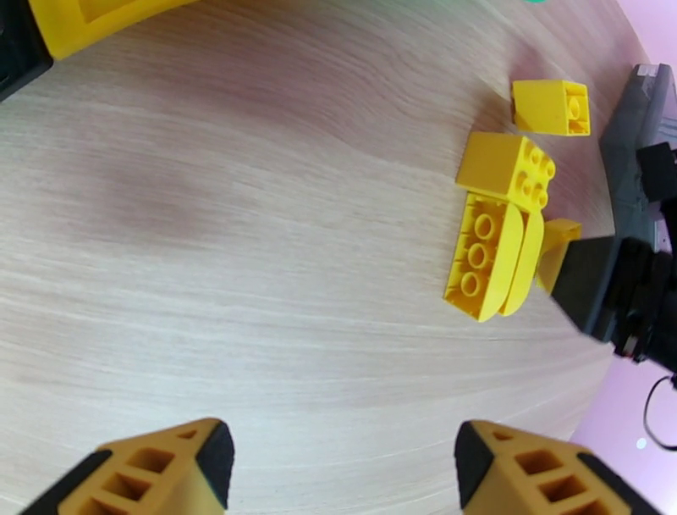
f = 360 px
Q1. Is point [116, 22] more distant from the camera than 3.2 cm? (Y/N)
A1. Y

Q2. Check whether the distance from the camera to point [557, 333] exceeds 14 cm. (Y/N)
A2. Y

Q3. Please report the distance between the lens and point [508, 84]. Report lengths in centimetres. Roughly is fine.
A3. Roughly 18 cm.

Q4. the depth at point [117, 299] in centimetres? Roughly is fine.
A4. Approximately 13 cm.

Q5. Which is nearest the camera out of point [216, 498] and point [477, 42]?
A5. Closer: point [216, 498]

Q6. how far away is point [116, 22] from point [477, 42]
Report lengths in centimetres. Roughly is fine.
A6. About 18 cm apart.

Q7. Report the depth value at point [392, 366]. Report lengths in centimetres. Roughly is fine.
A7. Roughly 20 cm.

